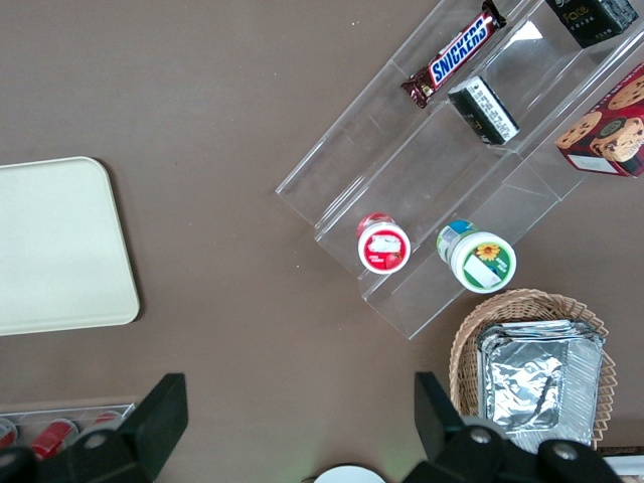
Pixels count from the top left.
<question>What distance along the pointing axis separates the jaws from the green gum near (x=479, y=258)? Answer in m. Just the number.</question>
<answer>0.198</answer>
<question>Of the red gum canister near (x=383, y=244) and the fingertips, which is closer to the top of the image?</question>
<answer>the red gum canister near (x=383, y=244)</answer>
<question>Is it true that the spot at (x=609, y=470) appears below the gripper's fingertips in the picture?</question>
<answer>yes</answer>
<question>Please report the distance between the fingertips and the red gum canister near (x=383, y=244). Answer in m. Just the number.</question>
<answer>0.268</answer>
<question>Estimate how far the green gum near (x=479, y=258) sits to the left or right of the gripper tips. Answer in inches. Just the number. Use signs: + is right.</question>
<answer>5.8</answer>
